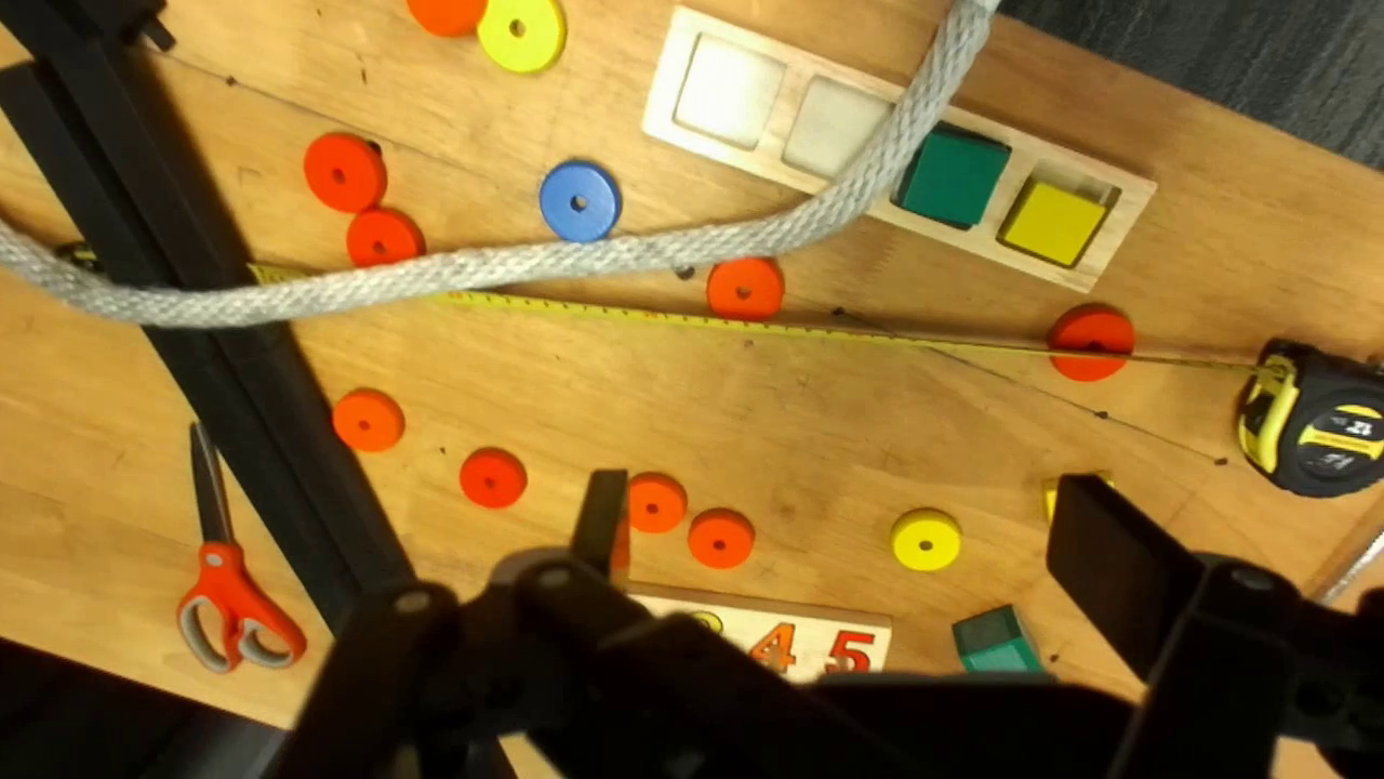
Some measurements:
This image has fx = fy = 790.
The true width of the green square at [953, 175] is 1.4 in.
